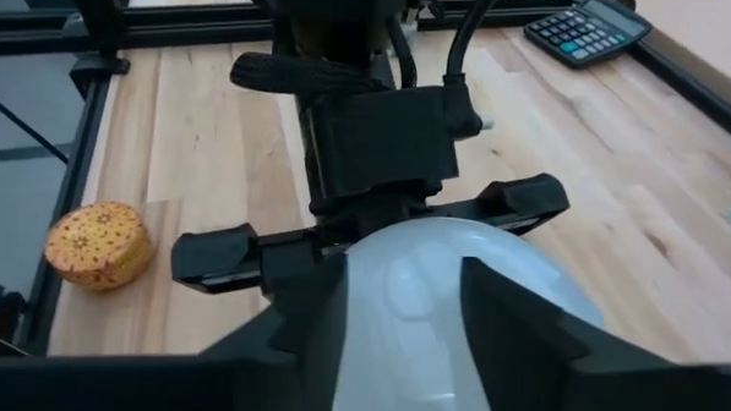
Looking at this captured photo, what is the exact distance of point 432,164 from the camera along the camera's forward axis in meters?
0.137

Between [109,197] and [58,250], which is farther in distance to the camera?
[109,197]

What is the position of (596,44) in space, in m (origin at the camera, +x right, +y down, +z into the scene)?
(0.228, -0.159, 0.383)

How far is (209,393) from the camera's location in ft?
0.116

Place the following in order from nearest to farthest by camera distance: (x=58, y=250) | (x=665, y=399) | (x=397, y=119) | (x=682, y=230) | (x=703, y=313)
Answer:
1. (x=665, y=399)
2. (x=397, y=119)
3. (x=58, y=250)
4. (x=703, y=313)
5. (x=682, y=230)

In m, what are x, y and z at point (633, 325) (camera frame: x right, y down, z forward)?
(0.165, 0.074, 0.239)

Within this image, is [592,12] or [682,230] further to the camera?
[592,12]

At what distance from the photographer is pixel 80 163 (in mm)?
290

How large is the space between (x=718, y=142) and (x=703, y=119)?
0.029 meters

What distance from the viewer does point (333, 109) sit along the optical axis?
136mm

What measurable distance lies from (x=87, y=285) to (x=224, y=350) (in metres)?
0.212

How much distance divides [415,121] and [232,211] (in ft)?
0.578

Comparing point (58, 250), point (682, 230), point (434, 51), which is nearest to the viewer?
point (58, 250)

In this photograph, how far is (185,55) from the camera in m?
0.375

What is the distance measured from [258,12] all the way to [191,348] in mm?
325

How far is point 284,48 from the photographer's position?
0.163 metres

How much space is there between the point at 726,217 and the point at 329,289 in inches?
13.74

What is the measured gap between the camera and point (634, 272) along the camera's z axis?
0.261 metres

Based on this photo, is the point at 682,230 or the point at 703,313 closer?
the point at 703,313

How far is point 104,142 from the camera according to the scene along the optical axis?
30.4cm

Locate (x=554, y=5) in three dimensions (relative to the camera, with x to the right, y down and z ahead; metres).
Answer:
(0.207, -0.220, 0.428)

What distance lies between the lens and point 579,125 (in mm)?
341
